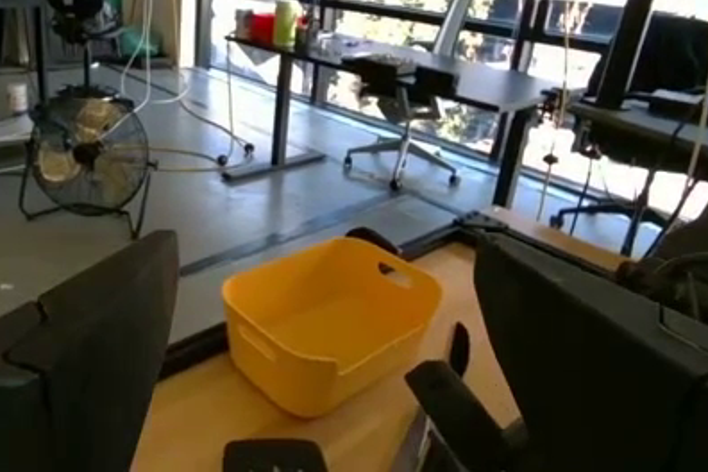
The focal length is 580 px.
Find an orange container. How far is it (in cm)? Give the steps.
Pixel: (328, 317)
Opposite edges: (235, 361), (439, 285)
Span in the image = √((439 - 235)² + (361 - 285)²) = 218 px
Actual span ≈ 22.3 cm
Depth = focal length · actual span / span in the image = 580 · 22.3 / 218 = 59.3 cm
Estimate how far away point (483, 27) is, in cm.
355.3
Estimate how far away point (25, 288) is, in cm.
204.0
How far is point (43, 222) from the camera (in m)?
2.504
